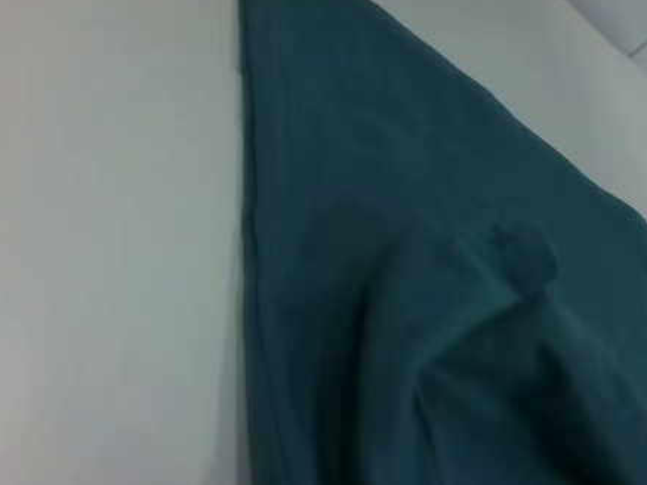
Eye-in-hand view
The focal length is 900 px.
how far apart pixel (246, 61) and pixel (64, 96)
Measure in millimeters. 109 mm.
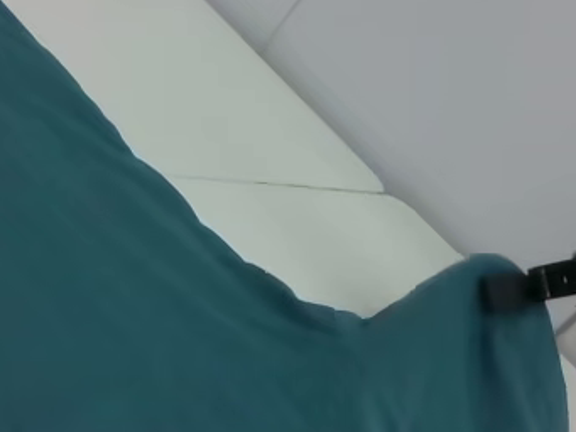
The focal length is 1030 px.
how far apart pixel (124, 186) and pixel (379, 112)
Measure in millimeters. 409 mm.
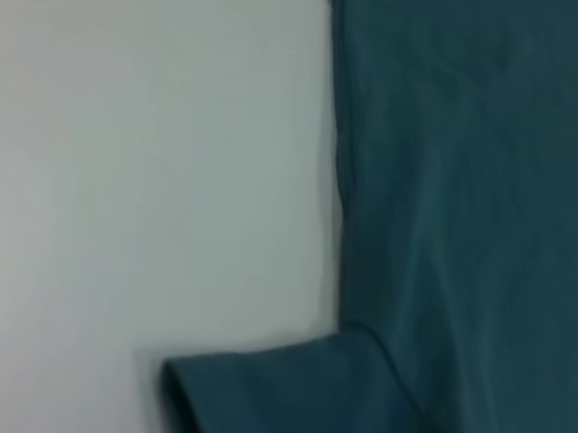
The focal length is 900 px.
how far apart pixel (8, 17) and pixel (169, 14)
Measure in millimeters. 68 mm.
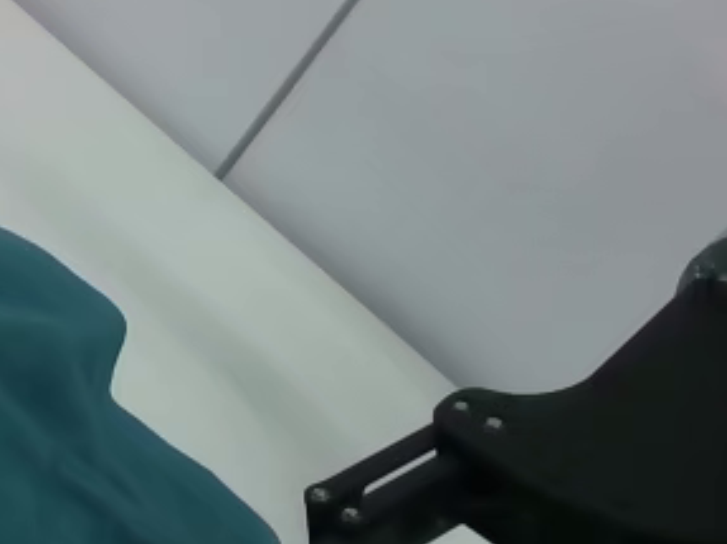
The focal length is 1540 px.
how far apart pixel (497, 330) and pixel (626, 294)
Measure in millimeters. 66 mm.
